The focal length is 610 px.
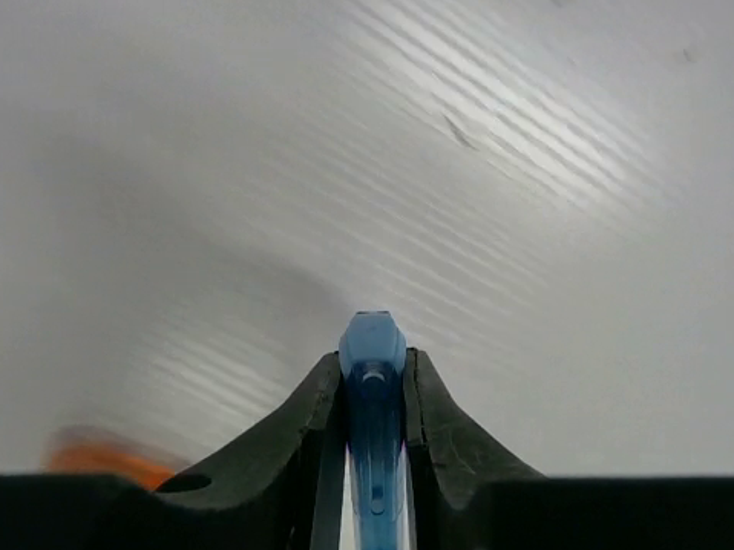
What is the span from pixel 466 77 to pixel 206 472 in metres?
0.138

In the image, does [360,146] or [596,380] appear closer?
[360,146]

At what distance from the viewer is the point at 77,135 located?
6.73 inches

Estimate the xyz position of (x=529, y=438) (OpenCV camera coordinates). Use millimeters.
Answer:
(58, 59, 212)

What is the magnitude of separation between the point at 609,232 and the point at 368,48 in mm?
96

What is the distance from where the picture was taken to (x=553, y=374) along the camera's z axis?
206 millimetres

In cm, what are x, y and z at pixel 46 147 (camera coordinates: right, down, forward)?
(-8.8, -3.5, 17.1)

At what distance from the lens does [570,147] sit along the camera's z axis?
0.185 metres

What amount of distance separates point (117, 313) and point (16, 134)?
56 millimetres

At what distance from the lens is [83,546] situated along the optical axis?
1.27 inches

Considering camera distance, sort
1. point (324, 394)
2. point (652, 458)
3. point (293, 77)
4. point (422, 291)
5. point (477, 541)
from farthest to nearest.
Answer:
1. point (652, 458)
2. point (422, 291)
3. point (293, 77)
4. point (324, 394)
5. point (477, 541)

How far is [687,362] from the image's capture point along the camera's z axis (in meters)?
0.211

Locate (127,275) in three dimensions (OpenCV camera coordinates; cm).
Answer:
(-7.1, 0.0, 18.3)

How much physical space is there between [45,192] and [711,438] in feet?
0.795

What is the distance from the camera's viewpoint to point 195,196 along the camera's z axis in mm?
178

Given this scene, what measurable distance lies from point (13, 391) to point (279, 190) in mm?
103

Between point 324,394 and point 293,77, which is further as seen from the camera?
point 293,77

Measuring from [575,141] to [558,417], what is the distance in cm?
9.6

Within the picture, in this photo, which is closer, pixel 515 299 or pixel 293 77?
pixel 293 77

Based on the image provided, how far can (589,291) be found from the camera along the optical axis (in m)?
0.199

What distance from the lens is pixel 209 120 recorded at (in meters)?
0.173

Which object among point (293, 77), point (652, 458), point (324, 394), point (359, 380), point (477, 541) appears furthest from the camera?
point (652, 458)

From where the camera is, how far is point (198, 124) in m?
0.173
